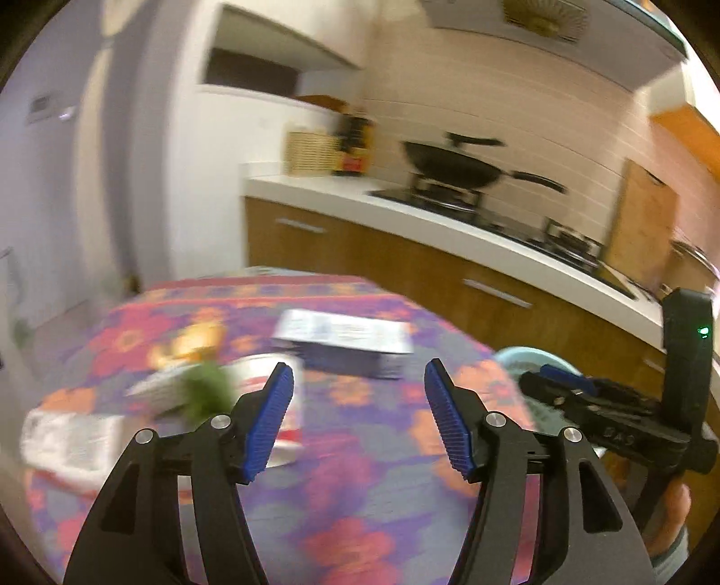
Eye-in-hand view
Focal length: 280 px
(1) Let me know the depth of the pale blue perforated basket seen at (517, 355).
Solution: That's 18.1 inches.
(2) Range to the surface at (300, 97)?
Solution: 33.8 inches or so.
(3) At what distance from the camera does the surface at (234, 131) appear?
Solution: Close to 22.6 inches.
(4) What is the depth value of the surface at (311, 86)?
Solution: Roughly 40.2 inches.
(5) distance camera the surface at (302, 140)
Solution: Looks like 28.6 inches.
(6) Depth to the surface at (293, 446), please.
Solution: About 6.7 inches from the camera.
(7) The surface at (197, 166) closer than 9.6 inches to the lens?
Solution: No
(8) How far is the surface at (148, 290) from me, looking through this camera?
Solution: Looks like 13.7 inches.
